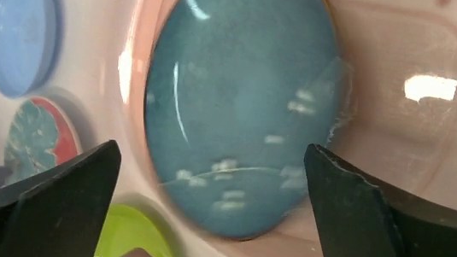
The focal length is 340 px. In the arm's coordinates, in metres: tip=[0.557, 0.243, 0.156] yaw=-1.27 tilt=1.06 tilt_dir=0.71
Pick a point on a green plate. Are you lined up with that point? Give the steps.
Green plate: pixel (129, 230)
Where the gripper would land if lowered vertically: (315, 141)
Error right in the picture ≈ -0.210 m
Error up in the picture ≈ -0.106 m
Picture right, in the arm's axes = (cos(yaw), sin(yaw)) = (cos(-1.27), sin(-1.27)) = (0.296, -0.955)
Picture up, in the arm's axes = (-sin(yaw), cos(yaw)) = (0.955, 0.296)
Move = error right × picture right + error up × picture up = -0.210 × (0.296, -0.955) + (-0.106) × (0.955, 0.296) = (-0.163, 0.169) m
New position = tip + move = (0.557, 0.243) + (-0.163, 0.169) = (0.394, 0.412) m
Length of the move = √((-0.163)² + 0.169²) = 0.235 m
Lined up (within 0.02 m)? 0.235 ≥ 0.02, so no
